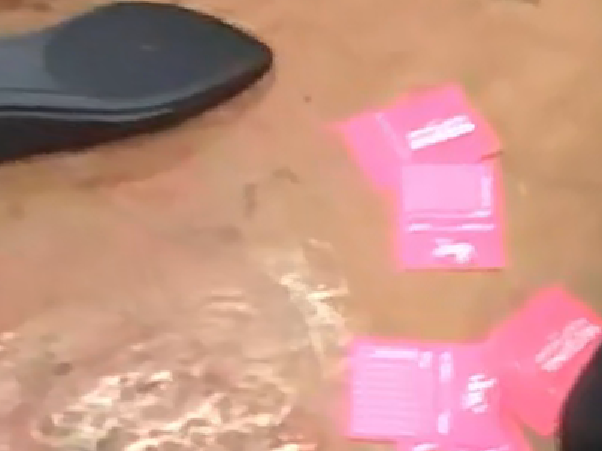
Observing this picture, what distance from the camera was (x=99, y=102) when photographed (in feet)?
2.10

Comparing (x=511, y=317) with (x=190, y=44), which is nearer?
(x=511, y=317)

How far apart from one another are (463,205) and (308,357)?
128 mm

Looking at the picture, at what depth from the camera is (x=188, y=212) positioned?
640 millimetres

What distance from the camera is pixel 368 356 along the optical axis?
1.890 ft

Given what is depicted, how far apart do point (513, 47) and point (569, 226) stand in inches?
5.60

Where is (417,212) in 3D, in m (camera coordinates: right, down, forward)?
(0.063, -0.007, 0.634)

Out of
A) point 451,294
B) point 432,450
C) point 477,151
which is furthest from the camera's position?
point 477,151

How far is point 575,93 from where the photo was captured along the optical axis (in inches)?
26.60

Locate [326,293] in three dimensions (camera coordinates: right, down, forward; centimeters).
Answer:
(1.3, 3.5, 60.4)

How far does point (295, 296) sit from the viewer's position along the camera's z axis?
23.69 inches

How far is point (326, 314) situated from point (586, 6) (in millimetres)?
279

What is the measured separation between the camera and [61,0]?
0.75 metres

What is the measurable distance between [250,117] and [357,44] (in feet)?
0.28

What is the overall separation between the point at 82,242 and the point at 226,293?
8.7 centimetres

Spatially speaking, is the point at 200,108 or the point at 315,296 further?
the point at 200,108

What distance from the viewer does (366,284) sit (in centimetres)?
60.6

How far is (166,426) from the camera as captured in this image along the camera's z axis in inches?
21.97

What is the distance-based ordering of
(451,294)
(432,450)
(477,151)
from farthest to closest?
(477,151) → (451,294) → (432,450)

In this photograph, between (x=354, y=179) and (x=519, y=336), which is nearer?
(x=519, y=336)

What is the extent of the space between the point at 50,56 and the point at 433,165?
22.0 cm

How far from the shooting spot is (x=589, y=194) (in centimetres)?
63.2

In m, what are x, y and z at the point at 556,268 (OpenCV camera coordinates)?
(0.132, 0.022, 0.602)
